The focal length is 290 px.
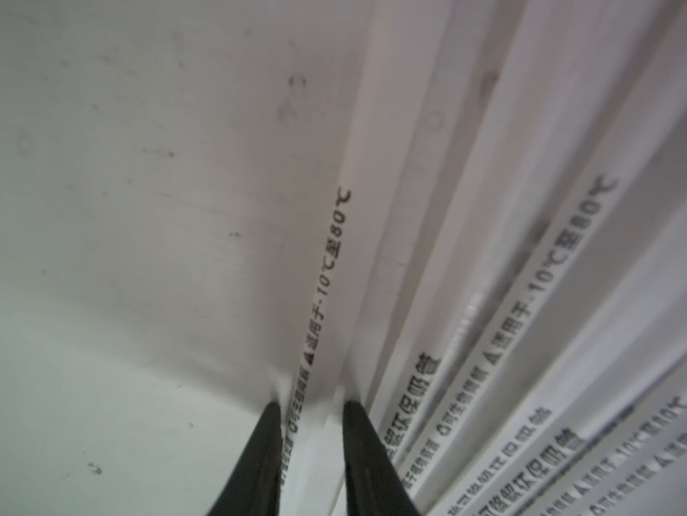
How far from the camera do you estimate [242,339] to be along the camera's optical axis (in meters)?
0.08

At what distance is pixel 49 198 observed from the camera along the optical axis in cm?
6.0

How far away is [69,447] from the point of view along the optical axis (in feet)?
0.34

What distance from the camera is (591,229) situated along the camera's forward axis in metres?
0.07

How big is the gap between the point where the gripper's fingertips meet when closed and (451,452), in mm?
47

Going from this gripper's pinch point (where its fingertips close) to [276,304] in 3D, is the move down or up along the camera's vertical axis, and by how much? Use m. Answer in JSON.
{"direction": "up", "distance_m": 0.038}

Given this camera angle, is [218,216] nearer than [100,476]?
Yes

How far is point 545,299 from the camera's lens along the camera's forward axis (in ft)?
0.24

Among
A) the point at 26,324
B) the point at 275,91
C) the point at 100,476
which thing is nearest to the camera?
the point at 275,91

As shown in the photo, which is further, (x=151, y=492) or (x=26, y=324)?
(x=151, y=492)

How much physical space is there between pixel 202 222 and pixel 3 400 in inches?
4.24

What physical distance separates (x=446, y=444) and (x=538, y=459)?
0.094ft

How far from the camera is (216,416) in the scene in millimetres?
96

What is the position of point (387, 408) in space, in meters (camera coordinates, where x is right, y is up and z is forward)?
(0.013, -0.044, 0.093)

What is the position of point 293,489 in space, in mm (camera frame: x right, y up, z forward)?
(-21, -87, 116)

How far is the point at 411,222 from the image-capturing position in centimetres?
6.5

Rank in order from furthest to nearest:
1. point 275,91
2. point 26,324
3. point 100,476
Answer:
1. point 100,476
2. point 26,324
3. point 275,91

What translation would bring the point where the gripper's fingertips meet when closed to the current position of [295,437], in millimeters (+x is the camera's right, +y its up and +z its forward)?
(-9, -9, 5)

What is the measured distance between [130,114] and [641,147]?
9.9 cm

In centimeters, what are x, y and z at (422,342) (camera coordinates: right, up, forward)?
(2.1, -2.2, 8.1)

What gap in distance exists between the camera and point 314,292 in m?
0.07

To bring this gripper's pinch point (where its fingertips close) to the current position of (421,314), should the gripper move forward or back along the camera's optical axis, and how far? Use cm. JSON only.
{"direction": "back", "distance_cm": 1.9}

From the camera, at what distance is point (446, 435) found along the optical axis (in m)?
0.10

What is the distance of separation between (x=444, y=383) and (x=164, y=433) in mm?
99

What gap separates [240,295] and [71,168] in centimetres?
4.5

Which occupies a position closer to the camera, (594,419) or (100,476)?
(594,419)

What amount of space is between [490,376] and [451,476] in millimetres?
49
